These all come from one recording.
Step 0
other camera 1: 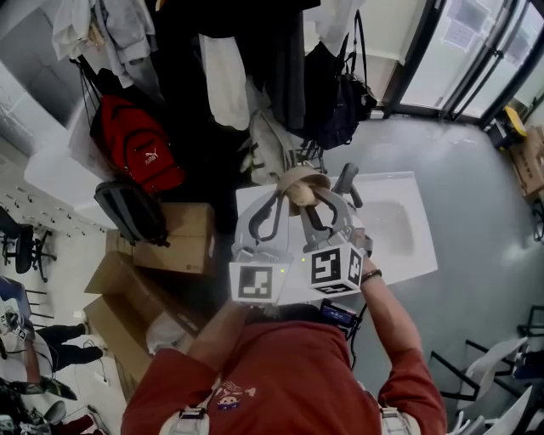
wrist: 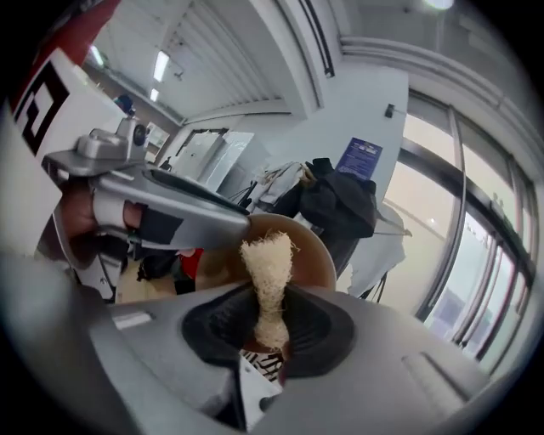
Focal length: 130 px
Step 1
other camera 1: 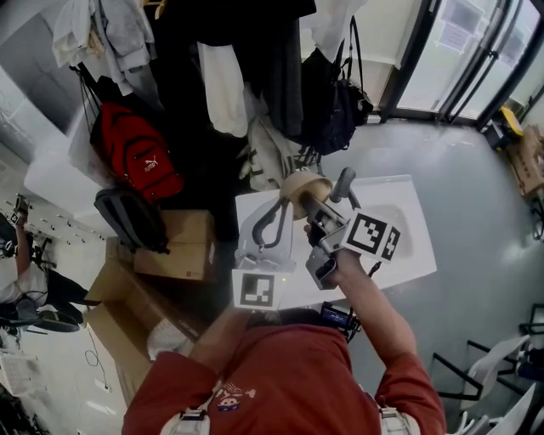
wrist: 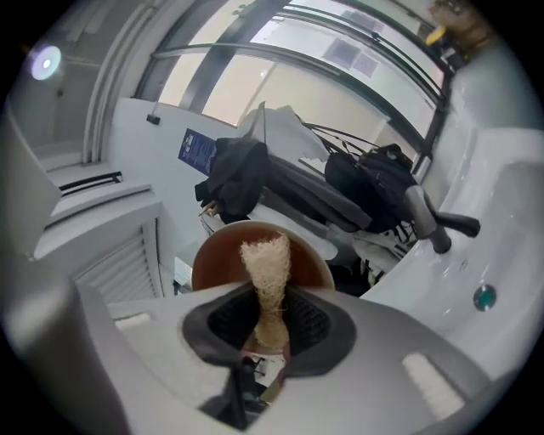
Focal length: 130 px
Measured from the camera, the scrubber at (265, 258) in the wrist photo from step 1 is 3.5in away.
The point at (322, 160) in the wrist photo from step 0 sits 27.5in from the camera.
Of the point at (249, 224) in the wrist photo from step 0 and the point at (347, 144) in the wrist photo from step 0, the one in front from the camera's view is the point at (249, 224) in the wrist photo from step 0.
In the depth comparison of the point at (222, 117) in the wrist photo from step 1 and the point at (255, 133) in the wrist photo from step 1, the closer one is the point at (255, 133) in the wrist photo from step 1.
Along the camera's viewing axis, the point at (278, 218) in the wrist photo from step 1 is 22.0in out.
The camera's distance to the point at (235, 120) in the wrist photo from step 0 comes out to 80.1in.
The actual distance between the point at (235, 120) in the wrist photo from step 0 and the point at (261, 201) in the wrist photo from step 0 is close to 87.4in.
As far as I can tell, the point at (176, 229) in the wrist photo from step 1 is 52.5in from the camera.
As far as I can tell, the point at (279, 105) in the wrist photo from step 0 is 58.4in from the camera.
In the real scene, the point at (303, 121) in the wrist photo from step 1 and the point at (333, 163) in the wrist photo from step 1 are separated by 10.7in, point to point.
